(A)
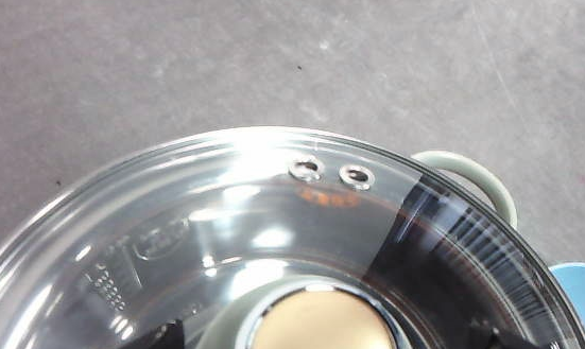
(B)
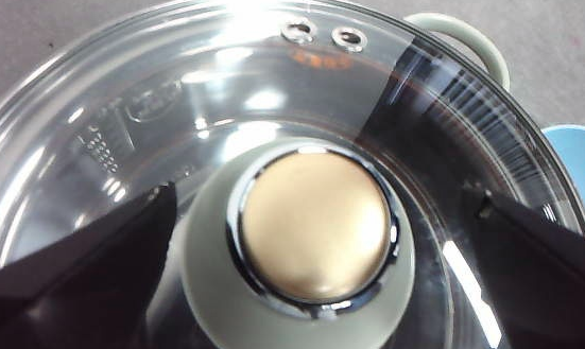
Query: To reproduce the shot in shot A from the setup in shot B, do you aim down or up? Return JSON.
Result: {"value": "up"}
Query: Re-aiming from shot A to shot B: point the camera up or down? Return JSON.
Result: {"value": "down"}
